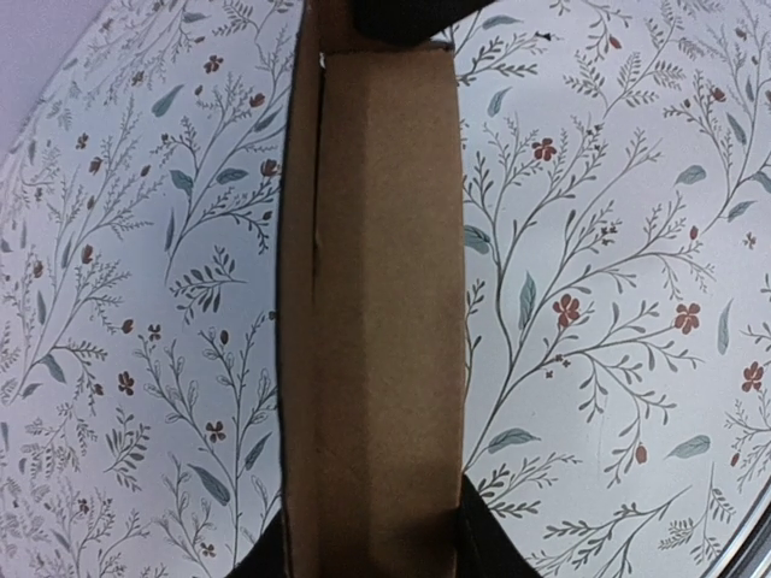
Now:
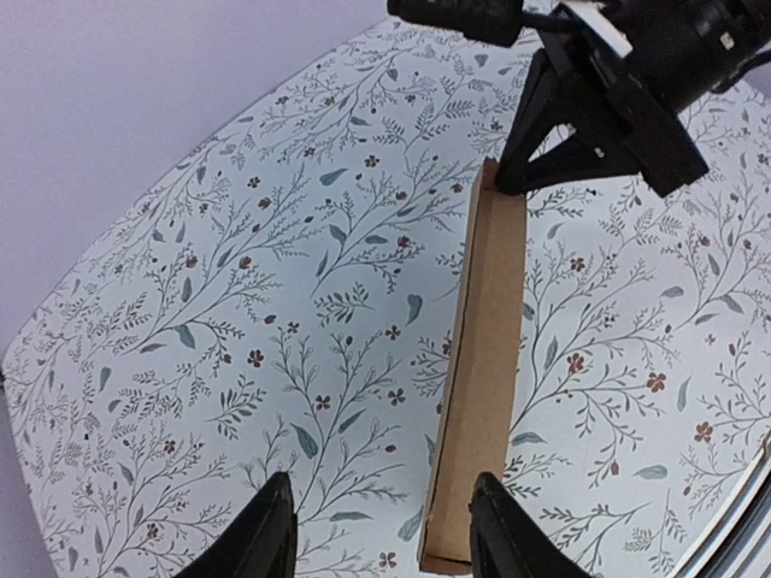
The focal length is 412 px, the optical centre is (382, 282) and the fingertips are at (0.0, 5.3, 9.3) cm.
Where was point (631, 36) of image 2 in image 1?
out of view
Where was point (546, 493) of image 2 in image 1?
[549, 506]
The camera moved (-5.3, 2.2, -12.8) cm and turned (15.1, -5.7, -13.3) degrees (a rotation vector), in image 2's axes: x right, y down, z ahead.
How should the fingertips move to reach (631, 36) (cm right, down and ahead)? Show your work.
In image 1: out of view, so can't triangulate
Depth by eye ≈ 12.5 cm
Right of the camera ≈ 10.1 cm
Down from the camera ≈ -10.0 cm
From the fingertips = (right, down, depth) - fingertips = (10.1, -10.0, 12.5) - (0.0, 5.3, 9.3) = (10.1, -15.3, 3.2) cm
Would closing now pinch that exact spot? no
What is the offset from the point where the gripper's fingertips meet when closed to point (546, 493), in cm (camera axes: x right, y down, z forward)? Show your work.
In image 1: (549, 506)
Lens distortion: significant, but it mostly cancels in the depth
With the camera's turn undone = (549, 506) rotated by (-15.1, 5.7, 13.3) degrees = (557, 743)
Disparity in y = 743 - 493 = 250 px
Pixels from centre = 743 - 282 = 461 px
Depth = (focal length · move down - pixels from centre · move ahead) / disparity = (412 · 2.2 - 461 · (-12.8)) / 250 = (906.4 - (-5900.8)) / 250 = 6807.2 / 250 = 27.2 cm
Right of the camera ≈ 12.6 cm
Down from the camera ≈ 16.2 cm
From the fingertips = (right, down, depth) - fingertips = (12.6, 16.2, 27.2) - (0.0, 5.3, 9.3) = (12.6, 10.9, 17.9) cm
Would closing now pinch that exact spot? no
